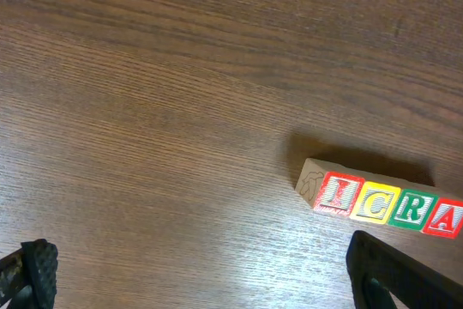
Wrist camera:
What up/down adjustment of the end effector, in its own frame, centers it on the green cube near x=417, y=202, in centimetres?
down: 5
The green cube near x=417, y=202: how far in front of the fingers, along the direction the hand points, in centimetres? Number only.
9
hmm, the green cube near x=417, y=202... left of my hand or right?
right
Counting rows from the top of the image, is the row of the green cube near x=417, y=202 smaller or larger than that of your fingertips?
smaller
